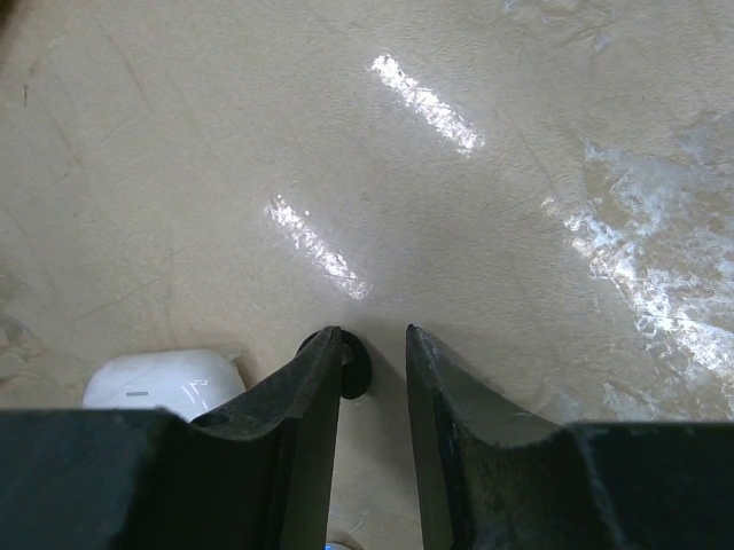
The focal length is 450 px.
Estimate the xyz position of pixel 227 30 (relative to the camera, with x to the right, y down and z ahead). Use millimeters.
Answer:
(-55, -93, 165)

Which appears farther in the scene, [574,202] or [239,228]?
[239,228]

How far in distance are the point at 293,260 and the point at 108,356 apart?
9.7 centimetres

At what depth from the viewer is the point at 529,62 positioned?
137 mm

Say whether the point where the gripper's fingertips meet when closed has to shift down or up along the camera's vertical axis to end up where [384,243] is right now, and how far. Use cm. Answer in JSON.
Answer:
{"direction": "up", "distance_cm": 3.1}

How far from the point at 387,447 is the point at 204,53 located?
160 mm

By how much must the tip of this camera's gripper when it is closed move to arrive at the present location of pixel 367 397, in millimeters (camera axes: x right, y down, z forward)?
(-2, 23, 9)

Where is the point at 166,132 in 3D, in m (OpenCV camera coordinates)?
(-0.082, -0.059, 0.176)

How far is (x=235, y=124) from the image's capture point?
0.546 ft

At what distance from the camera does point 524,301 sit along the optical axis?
0.141 meters

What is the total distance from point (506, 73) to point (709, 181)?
0.066 m

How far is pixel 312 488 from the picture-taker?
83 mm

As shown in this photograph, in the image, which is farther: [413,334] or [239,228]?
[239,228]

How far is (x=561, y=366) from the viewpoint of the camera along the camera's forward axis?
0.140 meters

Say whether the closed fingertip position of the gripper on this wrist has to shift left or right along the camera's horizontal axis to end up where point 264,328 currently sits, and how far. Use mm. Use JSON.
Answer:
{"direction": "left", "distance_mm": 40}

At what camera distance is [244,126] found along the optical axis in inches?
6.52

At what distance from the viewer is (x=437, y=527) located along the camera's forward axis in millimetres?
73

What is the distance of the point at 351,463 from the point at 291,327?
54 mm

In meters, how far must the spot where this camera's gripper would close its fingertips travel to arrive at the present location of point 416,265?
0.028

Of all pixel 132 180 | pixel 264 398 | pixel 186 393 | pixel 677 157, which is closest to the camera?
pixel 264 398

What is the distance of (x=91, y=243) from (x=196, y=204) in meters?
0.056

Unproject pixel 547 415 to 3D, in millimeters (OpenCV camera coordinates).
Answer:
(54, 42, 142)

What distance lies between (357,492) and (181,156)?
0.469 ft

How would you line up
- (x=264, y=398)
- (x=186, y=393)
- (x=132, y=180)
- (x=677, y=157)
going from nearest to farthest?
(x=264, y=398)
(x=677, y=157)
(x=186, y=393)
(x=132, y=180)

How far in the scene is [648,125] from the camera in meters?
0.129

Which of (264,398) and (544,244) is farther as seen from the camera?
(544,244)

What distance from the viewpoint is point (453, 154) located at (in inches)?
5.70
